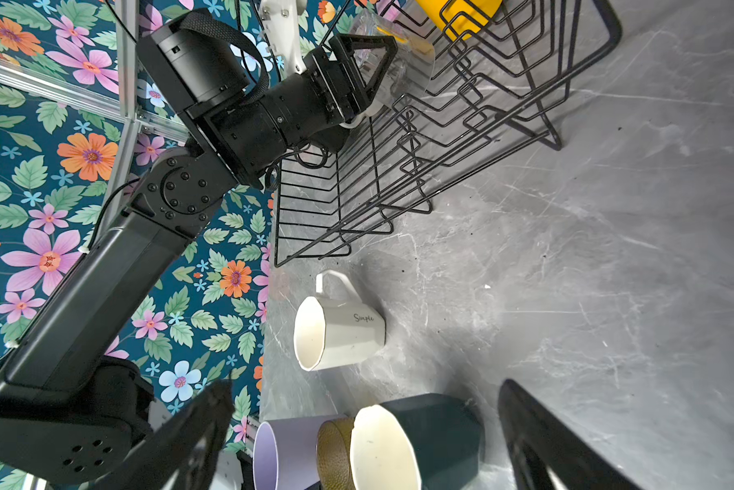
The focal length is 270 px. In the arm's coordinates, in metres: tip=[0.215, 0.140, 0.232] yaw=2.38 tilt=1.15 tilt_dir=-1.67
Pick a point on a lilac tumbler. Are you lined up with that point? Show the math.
Lilac tumbler: at (286, 437)
Where the gripper would land if lowered straight down: (582, 360)
Gap right in the image ≈ -0.295 m
Gap up in the image ≈ -0.095 m
Image right, in the arm's axes = (cos(yaw), sin(yaw)) = (cos(2.38), sin(2.38)) = (-0.724, 0.690)
Image up, in the arm's axes = (-sin(yaw), cos(yaw)) = (-0.690, -0.724)
Move = gap right × image right + gap up × image up = -0.295 × (-0.724, 0.690) + (-0.095) × (-0.690, -0.724) = (0.279, -0.135) m
New position = tip + move = (0.215, 0.140) + (0.279, -0.135) = (0.494, 0.005) m
Distance to move = √(0.279² + (-0.135)²) = 0.310 m
Lined up (within 0.02 m)? 0.310 ≥ 0.02, so no
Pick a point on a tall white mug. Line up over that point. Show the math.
Tall white mug: at (338, 327)
Where the gripper would land if lowered straight down: (582, 360)
Gap right in the image ≈ -0.209 m
Gap up in the image ≈ 0.028 m
Image right, in the arm's axes = (cos(yaw), sin(yaw)) = (cos(2.38), sin(2.38)) = (-0.724, 0.690)
Image up, in the arm's axes = (-sin(yaw), cos(yaw)) = (-0.690, -0.724)
Move = gap right × image right + gap up × image up = -0.209 × (-0.724, 0.690) + 0.028 × (-0.690, -0.724) = (0.132, -0.164) m
New position = tip + move = (0.215, 0.140) + (0.132, -0.164) = (0.347, -0.024) m
Distance to move = √(0.132² + (-0.164)²) = 0.211 m
Already lined up (within 0.02 m)? 0.211 ≥ 0.02, so no
